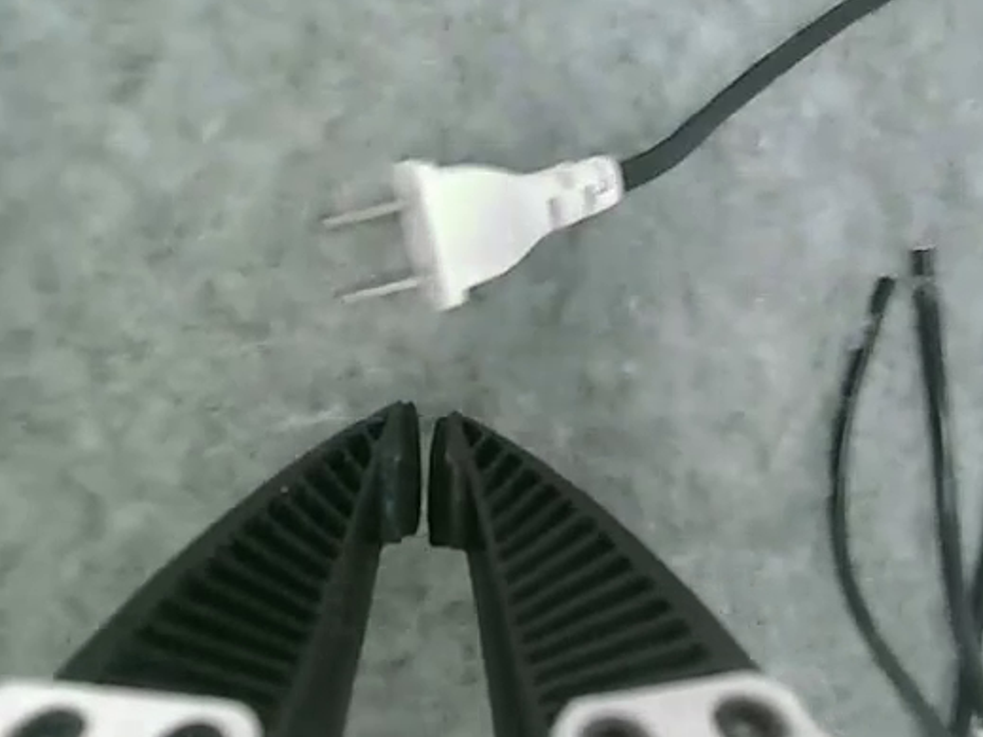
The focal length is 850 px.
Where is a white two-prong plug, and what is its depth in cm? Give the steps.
Pixel: (470, 218)
Edge pixels: (472, 165), (475, 284)
Span in the image = sqrt((475 - 472)^2 + (284 - 165)^2) = 119 px
True span ≈ 2.1 cm
Distance = focal length * true span / span in the image = 850 * 2.1 / 119 = 15.0 cm
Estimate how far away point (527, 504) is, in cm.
10.9
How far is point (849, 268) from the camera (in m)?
0.204
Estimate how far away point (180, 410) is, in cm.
13.2
